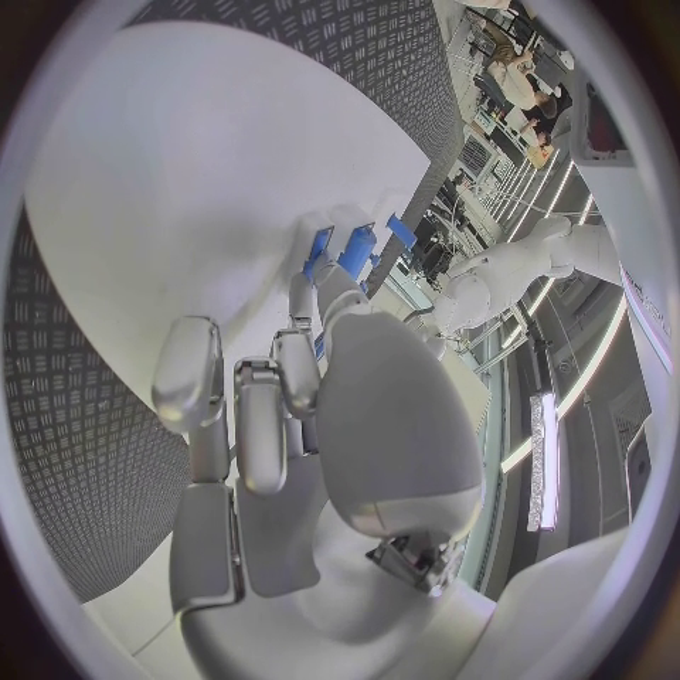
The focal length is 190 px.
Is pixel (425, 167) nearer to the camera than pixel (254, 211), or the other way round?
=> In this photo, of pixel (254, 211) and pixel (425, 167), the one closer to the camera is pixel (254, 211).
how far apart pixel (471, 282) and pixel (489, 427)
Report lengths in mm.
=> The vector from pixel (471, 282) to pixel (489, 427) has a length of 2234 millimeters.
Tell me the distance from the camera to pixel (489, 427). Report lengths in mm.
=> The picture puts pixel (489, 427) at a depth of 1674 millimeters.
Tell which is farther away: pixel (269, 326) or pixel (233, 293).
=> From the camera's viewpoint, the farther of pixel (269, 326) and pixel (233, 293) is pixel (269, 326).
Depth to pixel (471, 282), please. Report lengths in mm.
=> The picture puts pixel (471, 282) at a depth of 308 millimeters.
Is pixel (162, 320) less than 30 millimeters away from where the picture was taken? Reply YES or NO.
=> NO.
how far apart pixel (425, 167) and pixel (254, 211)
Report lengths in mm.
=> Measured in 3D, the distance from pixel (425, 167) to pixel (254, 211) is 282 millimeters.
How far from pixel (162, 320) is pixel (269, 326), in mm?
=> The straight-line distance between pixel (269, 326) and pixel (162, 320) is 89 millimeters.
